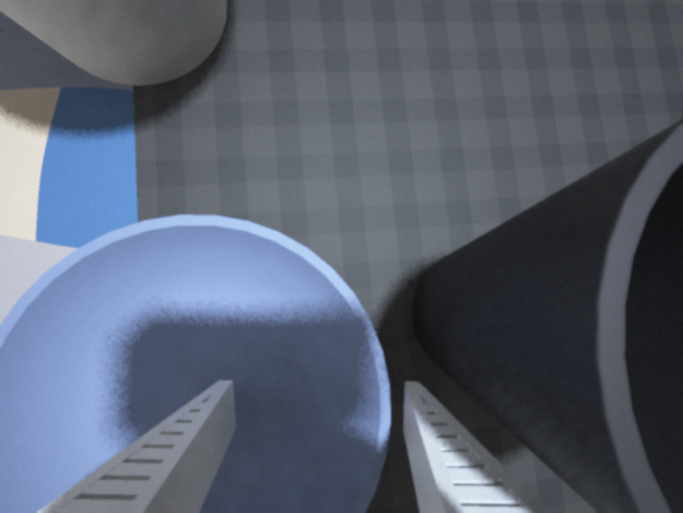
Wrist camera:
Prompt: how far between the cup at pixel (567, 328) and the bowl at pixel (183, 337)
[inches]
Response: Roughly 4.2 inches

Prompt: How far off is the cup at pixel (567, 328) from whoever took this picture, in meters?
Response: Roughly 0.040 meters

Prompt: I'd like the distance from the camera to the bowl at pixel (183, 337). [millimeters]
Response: Roughly 113 millimeters

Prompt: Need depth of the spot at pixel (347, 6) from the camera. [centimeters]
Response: Roughly 13.7 centimeters

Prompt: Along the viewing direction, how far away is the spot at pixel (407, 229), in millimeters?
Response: Roughly 130 millimeters

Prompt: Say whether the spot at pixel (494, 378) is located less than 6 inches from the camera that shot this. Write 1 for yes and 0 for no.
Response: 1

